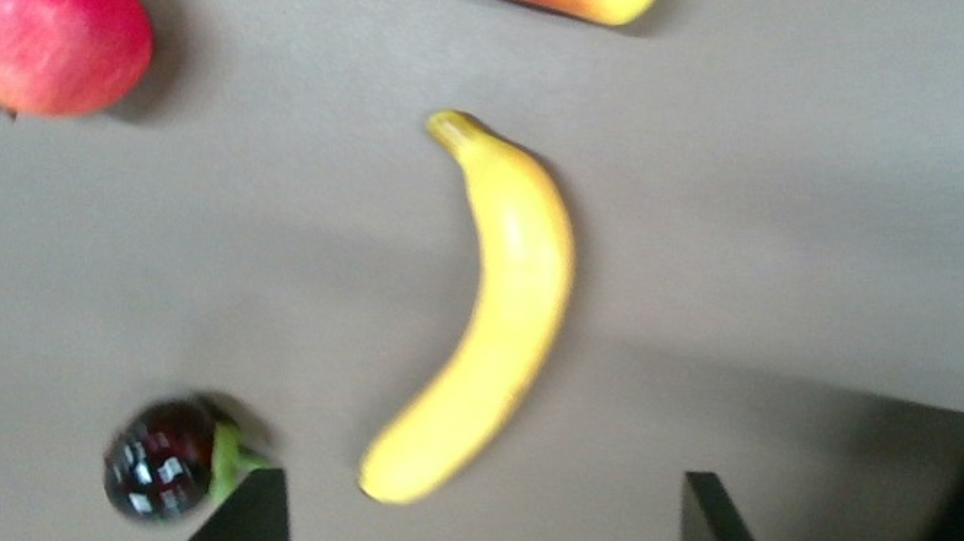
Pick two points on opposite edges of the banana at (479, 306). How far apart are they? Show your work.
Physical span ≈ 16.2 cm
Edge pixels: (445, 482), (511, 145)
Span in pixels = √((511 - 445)² + (482 - 145)²) = 343 px
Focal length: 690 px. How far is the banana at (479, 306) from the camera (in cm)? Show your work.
Distance = focal length × physical span / span in pixels = 690 × 16.2 / 343 = 32.6 cm
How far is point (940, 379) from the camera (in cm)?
30.4
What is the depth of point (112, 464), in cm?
33.3
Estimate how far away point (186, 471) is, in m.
0.33
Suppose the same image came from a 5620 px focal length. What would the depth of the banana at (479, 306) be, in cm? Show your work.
Distance = focal length × physical span / span in pixels = 5620 × 16.2 / 343 = 265.4 cm
